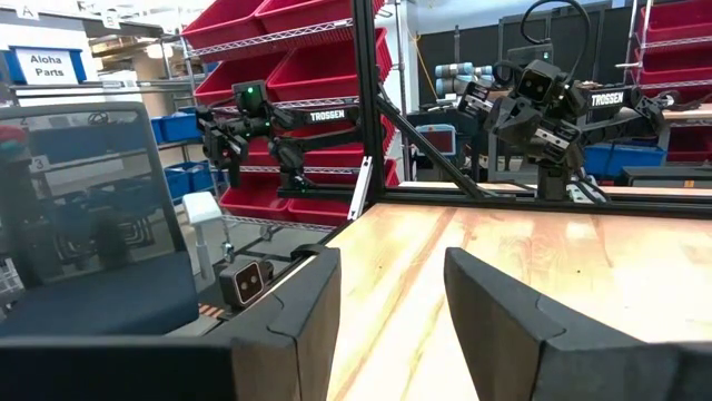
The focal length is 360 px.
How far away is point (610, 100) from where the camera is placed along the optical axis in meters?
0.603

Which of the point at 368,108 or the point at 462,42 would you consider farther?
the point at 462,42

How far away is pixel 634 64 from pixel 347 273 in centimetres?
384.6

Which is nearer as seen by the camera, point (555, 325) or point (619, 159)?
point (555, 325)

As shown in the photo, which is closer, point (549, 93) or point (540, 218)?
point (549, 93)

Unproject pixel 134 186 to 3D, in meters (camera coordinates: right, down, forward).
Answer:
(-0.767, -0.055, 1.221)

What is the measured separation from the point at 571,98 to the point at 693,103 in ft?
10.314

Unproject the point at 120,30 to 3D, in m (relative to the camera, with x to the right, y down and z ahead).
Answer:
(-2.231, -1.616, 3.340)

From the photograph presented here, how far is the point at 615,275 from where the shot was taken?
44.9 cm

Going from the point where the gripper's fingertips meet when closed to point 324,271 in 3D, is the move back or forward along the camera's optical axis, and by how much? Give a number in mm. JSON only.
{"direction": "back", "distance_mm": 20}

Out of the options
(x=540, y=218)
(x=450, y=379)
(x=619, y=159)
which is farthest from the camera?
(x=619, y=159)

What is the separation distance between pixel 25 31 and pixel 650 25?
4.854 metres

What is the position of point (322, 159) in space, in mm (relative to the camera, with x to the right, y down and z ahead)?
(-167, -199, 1671)

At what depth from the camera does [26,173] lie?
1.069m

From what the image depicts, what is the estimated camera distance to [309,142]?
923 mm

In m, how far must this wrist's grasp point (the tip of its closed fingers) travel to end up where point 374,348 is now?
0.286

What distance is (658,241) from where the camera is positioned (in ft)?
1.726

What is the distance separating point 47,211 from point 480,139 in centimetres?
256.8

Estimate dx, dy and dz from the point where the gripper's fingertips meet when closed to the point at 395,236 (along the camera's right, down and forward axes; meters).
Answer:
(0.055, 0.041, 0.525)

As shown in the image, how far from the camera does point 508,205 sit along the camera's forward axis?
71.1 cm

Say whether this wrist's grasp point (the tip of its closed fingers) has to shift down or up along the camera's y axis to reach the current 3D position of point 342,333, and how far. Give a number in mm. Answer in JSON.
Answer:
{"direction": "down", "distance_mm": 124}

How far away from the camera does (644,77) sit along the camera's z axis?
3.031 metres

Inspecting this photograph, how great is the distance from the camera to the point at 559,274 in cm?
46.4

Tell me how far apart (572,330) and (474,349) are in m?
0.028

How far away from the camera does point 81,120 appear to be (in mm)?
1120

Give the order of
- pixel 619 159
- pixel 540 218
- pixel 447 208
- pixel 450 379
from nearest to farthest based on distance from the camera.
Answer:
1. pixel 450 379
2. pixel 540 218
3. pixel 447 208
4. pixel 619 159

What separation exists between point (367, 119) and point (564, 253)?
45.5 cm
